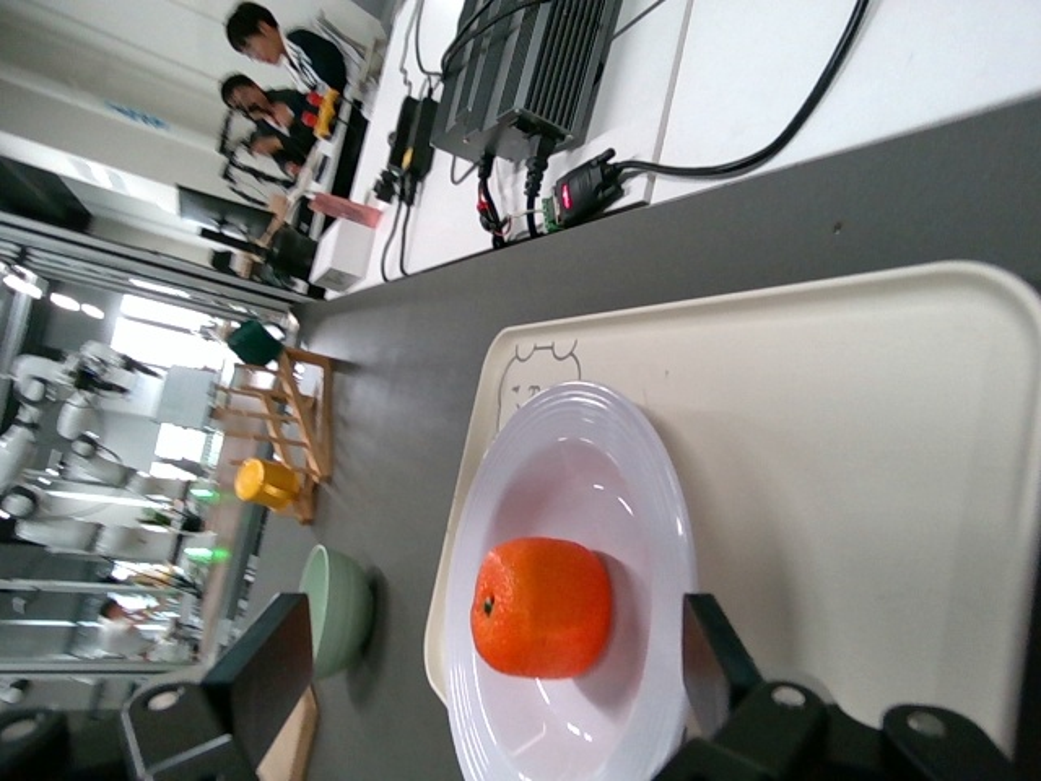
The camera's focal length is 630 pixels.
**The orange less wide than 0.1 m?**
yes

**Which is at less depth: the orange or the plate? Tell me briefly.**
I'd say the orange.

**Work out how far the tray near [848, 422] is from the camera's viewpoint. Tell me briefly.**
The depth is 0.227 m.

